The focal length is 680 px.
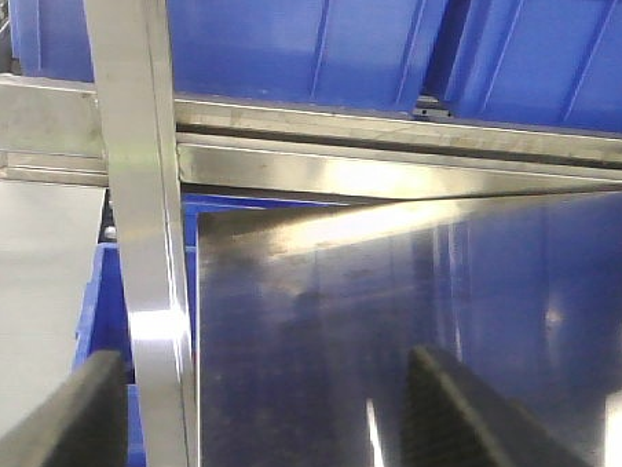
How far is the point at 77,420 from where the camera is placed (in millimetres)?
88

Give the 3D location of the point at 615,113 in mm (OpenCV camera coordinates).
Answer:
(345, -136, 799)

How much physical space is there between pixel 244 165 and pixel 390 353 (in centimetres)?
25.4

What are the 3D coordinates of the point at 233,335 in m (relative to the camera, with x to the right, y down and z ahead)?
(-0.057, 0.074, 0.495)

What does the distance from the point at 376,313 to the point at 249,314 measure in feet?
0.317

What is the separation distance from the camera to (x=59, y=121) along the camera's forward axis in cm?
63.0

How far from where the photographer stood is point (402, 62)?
768mm

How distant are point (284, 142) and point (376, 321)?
0.757 ft

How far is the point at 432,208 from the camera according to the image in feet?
2.238

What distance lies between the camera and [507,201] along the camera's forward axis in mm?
699

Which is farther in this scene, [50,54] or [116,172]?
[50,54]

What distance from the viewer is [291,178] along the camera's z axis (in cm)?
66.8

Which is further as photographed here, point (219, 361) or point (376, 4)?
point (376, 4)

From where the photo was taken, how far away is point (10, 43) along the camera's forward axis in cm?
72.5

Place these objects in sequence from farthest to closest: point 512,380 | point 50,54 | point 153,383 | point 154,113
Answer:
point 153,383 > point 50,54 > point 154,113 > point 512,380

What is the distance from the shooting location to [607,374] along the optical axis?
47.9cm

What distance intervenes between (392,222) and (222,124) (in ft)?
0.639

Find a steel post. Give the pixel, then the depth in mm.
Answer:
(141, 199), 630 mm
